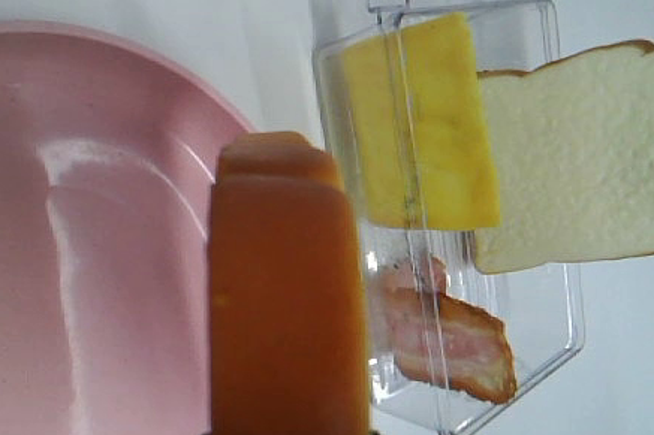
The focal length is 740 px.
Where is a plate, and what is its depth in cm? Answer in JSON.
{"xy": [9, 174], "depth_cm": 23.2}
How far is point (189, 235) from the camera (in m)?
0.28
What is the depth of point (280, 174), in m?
0.10
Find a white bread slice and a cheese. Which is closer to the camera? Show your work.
White bread slice: pixel (624, 142), depth: about 35.2 cm
Cheese: pixel (455, 180), depth: about 28.9 cm
Compare the depths: 28.9 < 35.2
Closer to the camera: cheese
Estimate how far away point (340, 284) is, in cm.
8.7
